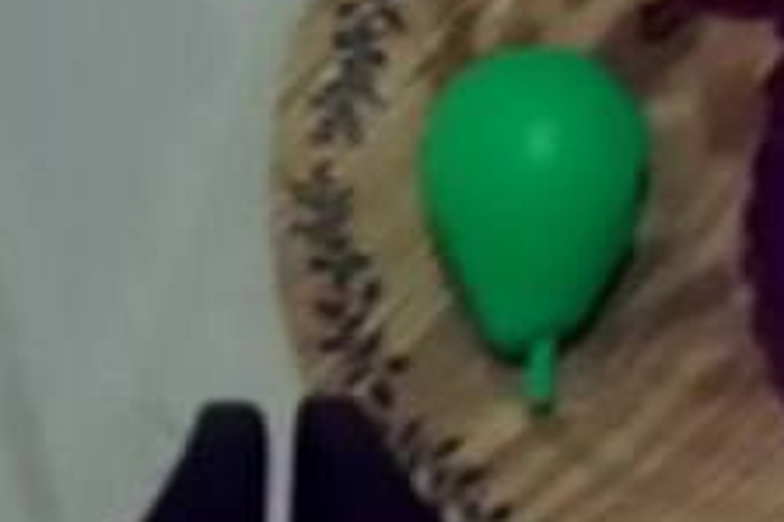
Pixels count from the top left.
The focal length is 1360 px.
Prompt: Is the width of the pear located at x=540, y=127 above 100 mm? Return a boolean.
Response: False

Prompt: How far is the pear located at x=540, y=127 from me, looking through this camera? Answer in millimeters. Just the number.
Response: 361

